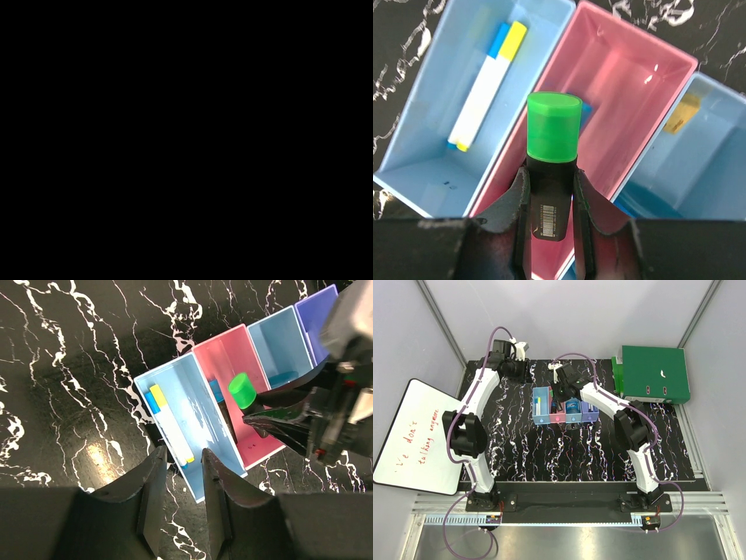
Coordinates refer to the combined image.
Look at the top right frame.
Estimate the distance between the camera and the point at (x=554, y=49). around 0.145 m
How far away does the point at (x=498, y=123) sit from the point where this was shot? around 0.228 m
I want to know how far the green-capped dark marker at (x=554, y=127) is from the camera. around 0.115 m
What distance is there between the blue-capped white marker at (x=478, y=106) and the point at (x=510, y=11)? around 0.085 m
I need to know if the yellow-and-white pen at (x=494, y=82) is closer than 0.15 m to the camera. no
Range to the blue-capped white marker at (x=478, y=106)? around 0.221 m
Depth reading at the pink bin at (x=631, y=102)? around 0.208 m
